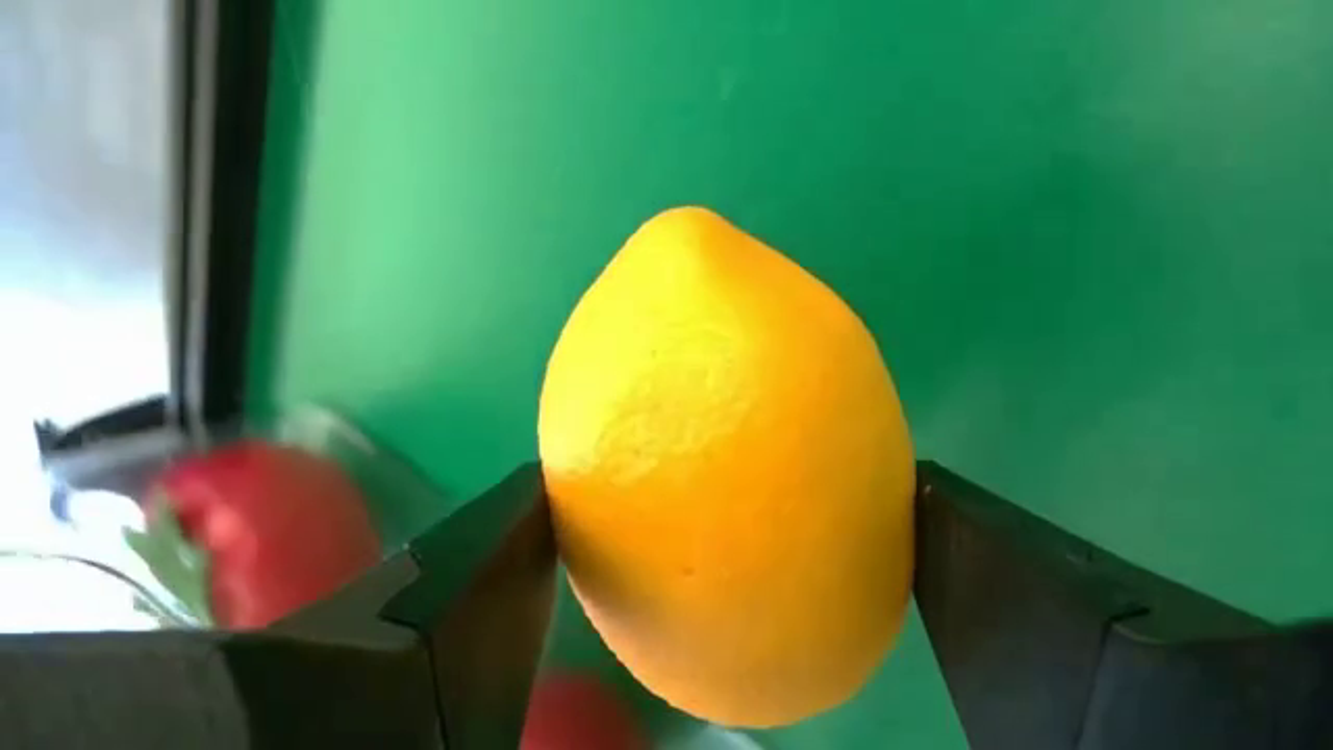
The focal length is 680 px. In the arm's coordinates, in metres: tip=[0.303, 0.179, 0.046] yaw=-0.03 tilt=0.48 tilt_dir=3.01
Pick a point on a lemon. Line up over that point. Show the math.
Lemon: at (727, 463)
Where the gripper would land: (733, 498)
Error right in the image ≈ 0.008 m
Error up in the image ≈ 0.016 m
Image right, in the arm's axes = (cos(yaw), sin(yaw)) = (cos(-0.03), sin(-0.03)) = (1.000, -0.030)
Image up, in the arm's axes = (-sin(yaw), cos(yaw)) = (0.030, 1.000)
Move = error right × image right + error up × image up = 0.008 × (1.000, -0.030) + 0.016 × (0.030, 1.000) = (0.008, 0.016) m
New position = tip + move = (0.303, 0.179) + (0.008, 0.016) = (0.311, 0.195) m
Length of the move = √(0.008² + 0.016²) = 0.018 m
Lined up before moving (within 0.02 m)? 0.018 < 0.02, so yes
